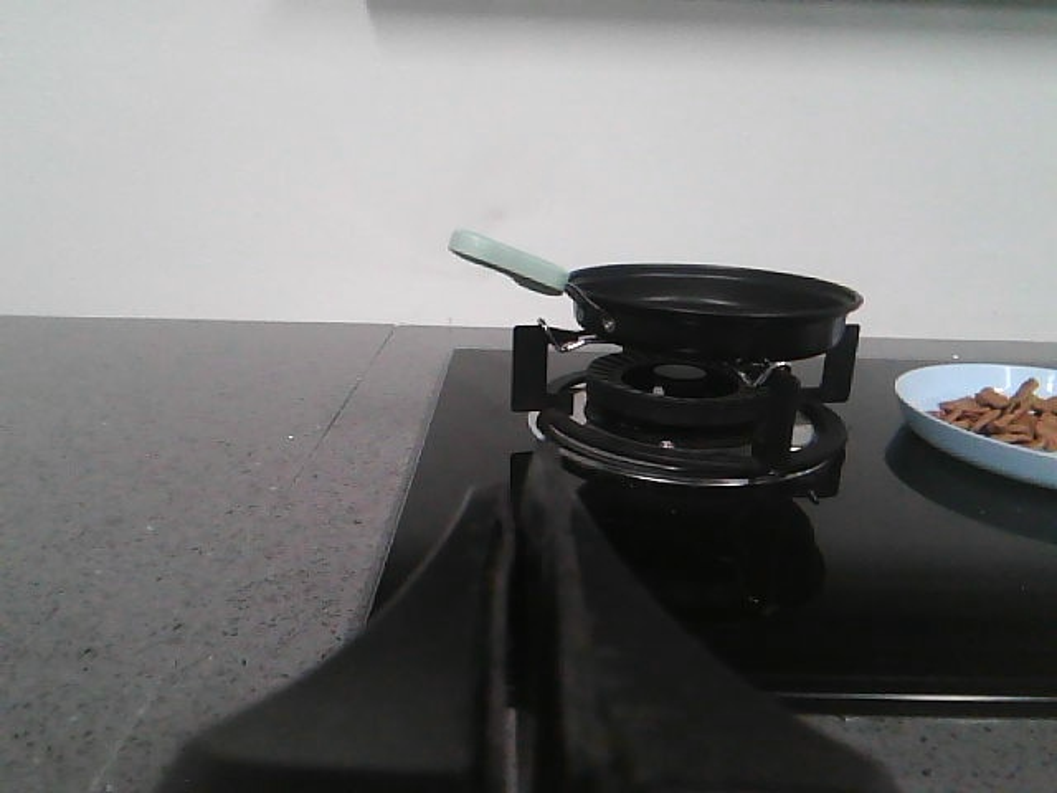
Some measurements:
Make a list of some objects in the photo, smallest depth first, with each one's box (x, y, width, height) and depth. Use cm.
black gas stove: [164, 324, 893, 469]; 9.5 cm
black frying pan: [449, 231, 413, 131]; 38.3 cm
white plate: [895, 363, 162, 126]; 51.2 cm

